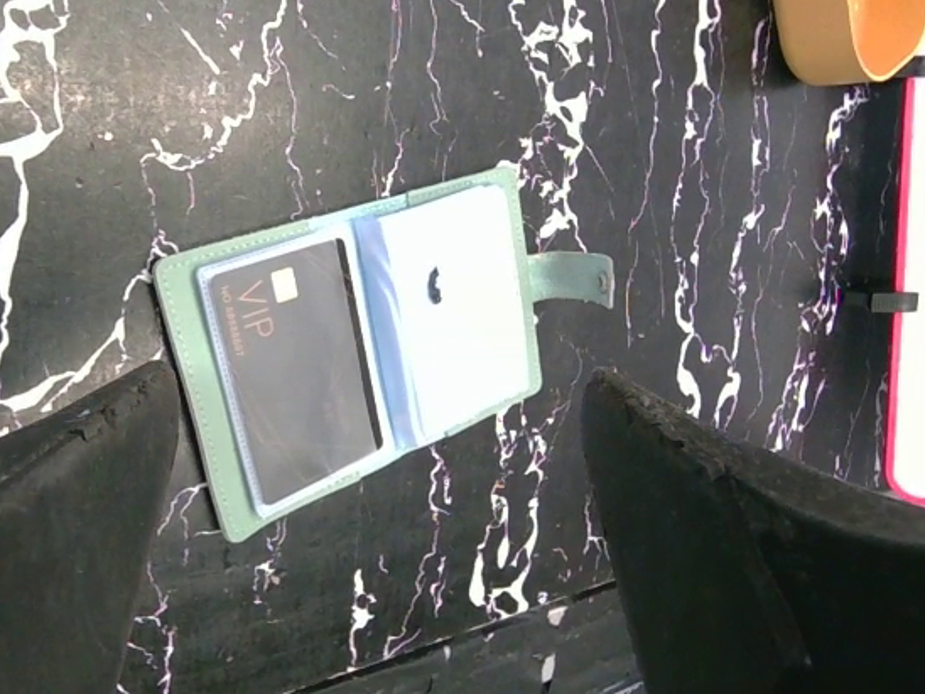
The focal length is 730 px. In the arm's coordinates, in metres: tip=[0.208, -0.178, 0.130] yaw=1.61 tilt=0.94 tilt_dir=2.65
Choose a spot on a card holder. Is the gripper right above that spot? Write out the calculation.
Card holder: pixel (389, 287)
Spot straight below the gripper: (190, 319)
Offset right in the picture: about 0.074 m
Offset up in the picture: about 0.007 m
Picture right, in the arm's axes = (cos(yaw), sin(yaw)) = (cos(1.61), sin(1.61)) = (-0.039, 0.999)
Picture up, in the arm's axes = (-sin(yaw), cos(yaw)) = (-0.999, -0.039)
Move = offset right * picture right + offset up * picture up = 0.074 * (-0.039, 0.999) + 0.007 * (-0.999, -0.039) = (-0.010, 0.074) m
Target = tip + move = (0.208, -0.178) + (-0.010, 0.074) = (0.198, -0.104) m
Length of the move = sqrt((-0.010)^2 + 0.074^2) = 0.075 m
Lined up (within 0.02 m)? 0.075 >= 0.02, so no
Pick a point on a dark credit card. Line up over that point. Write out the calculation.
Dark credit card: pixel (284, 298)
Spot straight below the gripper: (190, 319)
Offset right in the picture: about 0.032 m
Offset up in the picture: about 0.005 m
Picture right, in the arm's axes = (cos(yaw), sin(yaw)) = (cos(1.61), sin(1.61)) = (-0.039, 0.999)
Picture up, in the arm's axes = (-sin(yaw), cos(yaw)) = (-0.999, -0.039)
Move = offset right * picture right + offset up * picture up = 0.032 * (-0.039, 0.999) + 0.005 * (-0.999, -0.039) = (-0.006, 0.032) m
Target = tip + move = (0.208, -0.178) + (-0.006, 0.032) = (0.202, -0.146) m
Length of the move = sqrt((-0.006)^2 + 0.032^2) = 0.033 m
Lined up before moving (within 0.02 m)? 0.033 >= 0.02, so no
